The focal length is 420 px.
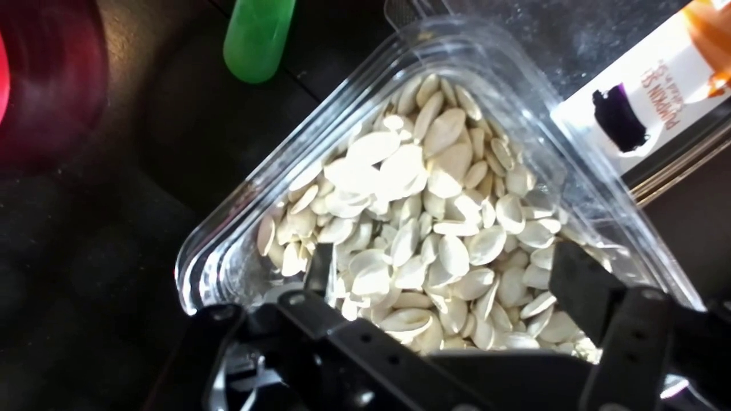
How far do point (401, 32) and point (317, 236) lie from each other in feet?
0.29

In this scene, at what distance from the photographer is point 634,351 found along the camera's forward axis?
0.284ft

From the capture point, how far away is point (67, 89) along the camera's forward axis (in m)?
0.17

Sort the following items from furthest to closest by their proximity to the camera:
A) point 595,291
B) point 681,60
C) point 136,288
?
point 136,288
point 681,60
point 595,291

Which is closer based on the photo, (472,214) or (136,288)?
(472,214)

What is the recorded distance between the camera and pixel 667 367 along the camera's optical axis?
84 mm

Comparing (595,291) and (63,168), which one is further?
(63,168)

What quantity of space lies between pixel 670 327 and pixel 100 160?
0.22 metres

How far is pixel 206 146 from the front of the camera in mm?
190

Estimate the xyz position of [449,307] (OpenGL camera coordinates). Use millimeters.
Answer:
(37, -45, -188)

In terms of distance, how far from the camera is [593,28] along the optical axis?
180 mm

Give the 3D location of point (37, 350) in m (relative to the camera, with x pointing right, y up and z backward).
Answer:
(-0.179, -0.077, -0.227)

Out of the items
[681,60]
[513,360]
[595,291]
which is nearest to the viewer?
[513,360]

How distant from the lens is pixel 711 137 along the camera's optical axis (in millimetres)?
206

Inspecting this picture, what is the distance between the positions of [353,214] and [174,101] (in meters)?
0.09

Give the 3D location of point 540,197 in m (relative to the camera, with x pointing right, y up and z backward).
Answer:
(0.066, 0.004, -0.161)

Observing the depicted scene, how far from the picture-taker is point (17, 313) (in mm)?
217

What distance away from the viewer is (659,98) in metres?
0.19

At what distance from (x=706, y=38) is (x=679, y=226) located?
0.10 metres

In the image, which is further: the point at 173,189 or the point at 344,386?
the point at 173,189

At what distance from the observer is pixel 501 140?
0.500ft

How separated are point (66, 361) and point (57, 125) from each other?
5.30 inches

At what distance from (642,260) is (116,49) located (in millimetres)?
224
